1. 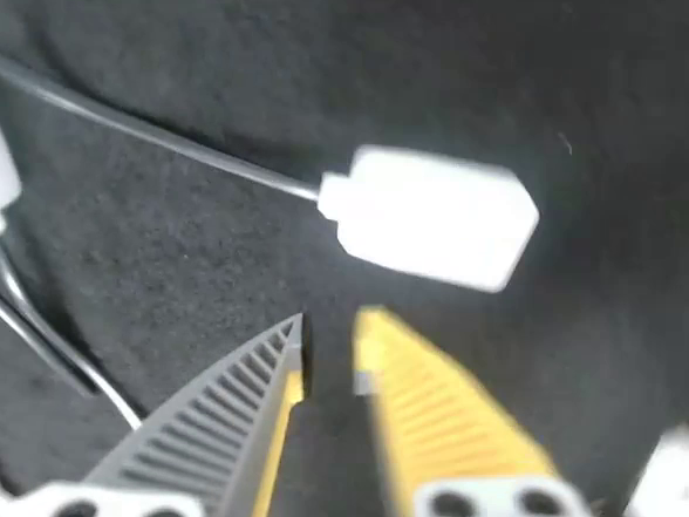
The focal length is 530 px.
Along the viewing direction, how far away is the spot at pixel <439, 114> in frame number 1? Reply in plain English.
15.1 cm or so.
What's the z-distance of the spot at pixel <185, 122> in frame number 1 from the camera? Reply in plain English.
Roughly 15.3 cm from the viewpoint.
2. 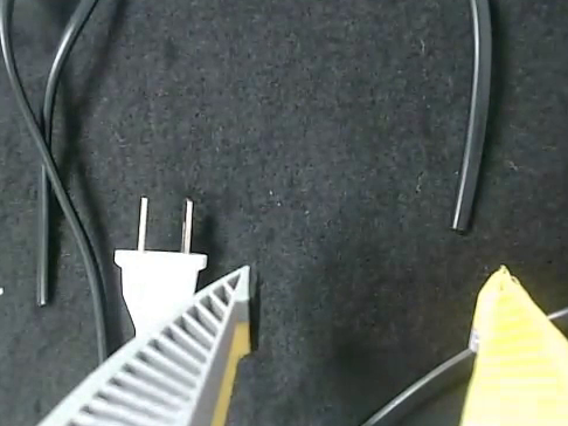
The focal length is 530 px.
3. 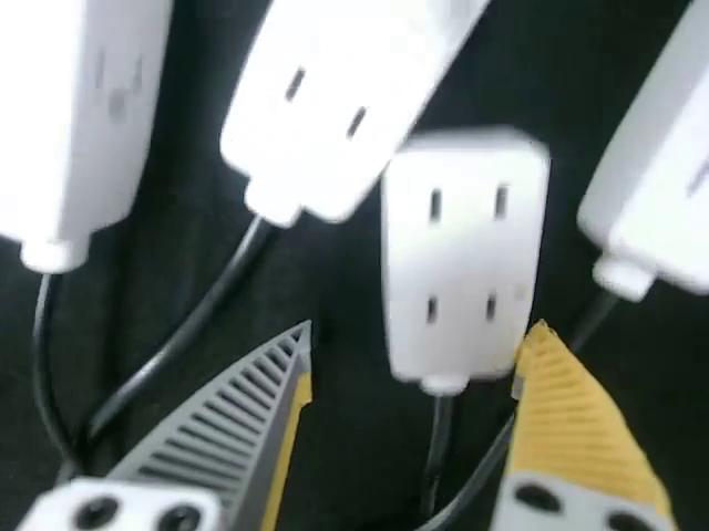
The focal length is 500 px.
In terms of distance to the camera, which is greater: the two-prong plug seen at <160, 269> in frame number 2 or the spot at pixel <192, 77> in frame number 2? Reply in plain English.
The spot at pixel <192, 77> in frame number 2 lies farther out.
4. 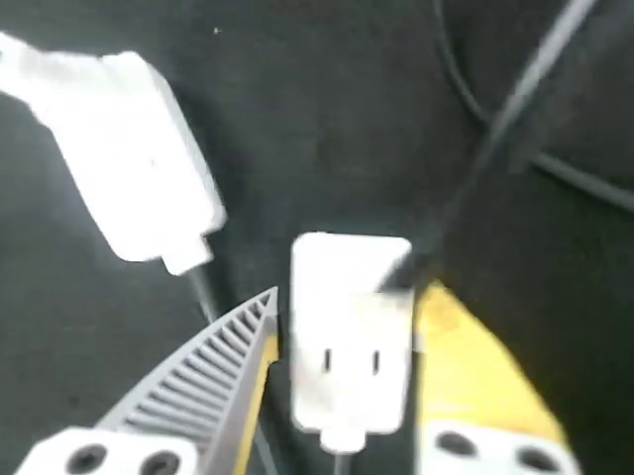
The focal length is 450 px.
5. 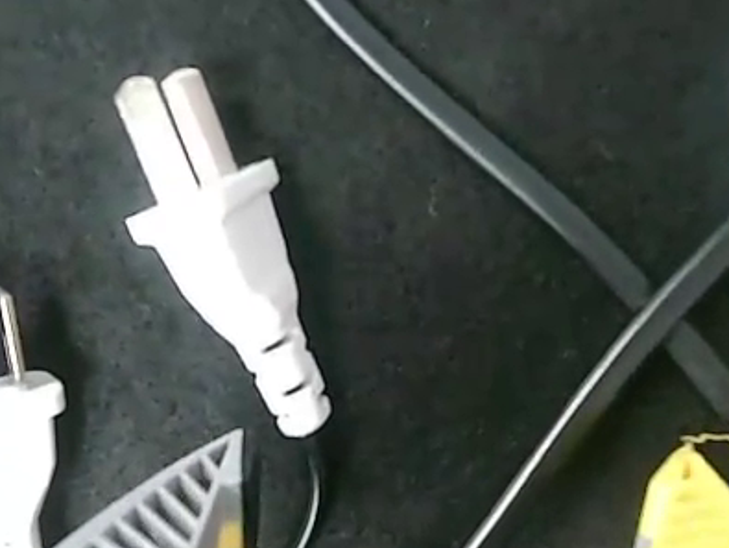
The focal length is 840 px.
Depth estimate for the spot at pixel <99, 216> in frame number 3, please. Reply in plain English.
Roughly 9.8 cm.
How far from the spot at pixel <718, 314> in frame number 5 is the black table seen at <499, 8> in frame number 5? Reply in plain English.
It's about 5.3 cm.
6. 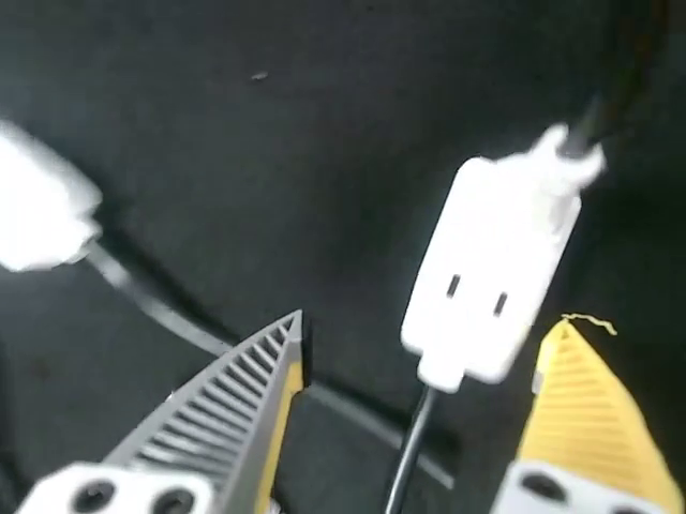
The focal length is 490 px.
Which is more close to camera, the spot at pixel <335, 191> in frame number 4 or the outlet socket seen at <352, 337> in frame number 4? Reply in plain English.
The outlet socket seen at <352, 337> in frame number 4.
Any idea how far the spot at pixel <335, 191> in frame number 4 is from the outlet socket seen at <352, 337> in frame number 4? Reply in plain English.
Looks like 4.3 cm.
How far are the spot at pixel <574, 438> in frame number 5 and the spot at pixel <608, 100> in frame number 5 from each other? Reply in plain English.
They're about 4.7 cm apart.
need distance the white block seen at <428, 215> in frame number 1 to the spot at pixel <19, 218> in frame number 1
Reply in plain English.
About 13.0 cm.
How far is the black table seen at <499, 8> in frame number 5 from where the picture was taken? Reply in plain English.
Roughly 12.2 cm from the viewpoint.
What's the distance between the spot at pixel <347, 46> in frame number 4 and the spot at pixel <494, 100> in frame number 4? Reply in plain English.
roughly 4.5 cm
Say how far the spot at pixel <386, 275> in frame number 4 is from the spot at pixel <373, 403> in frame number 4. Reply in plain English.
They're about 3.2 cm apart.
